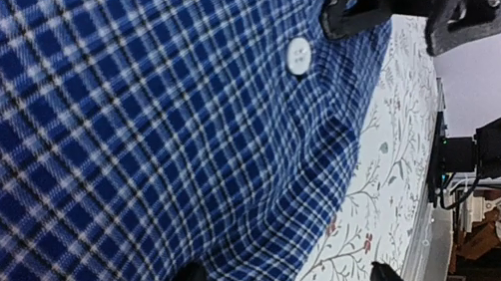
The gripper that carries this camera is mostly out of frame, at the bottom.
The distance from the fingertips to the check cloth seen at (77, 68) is 3 in.
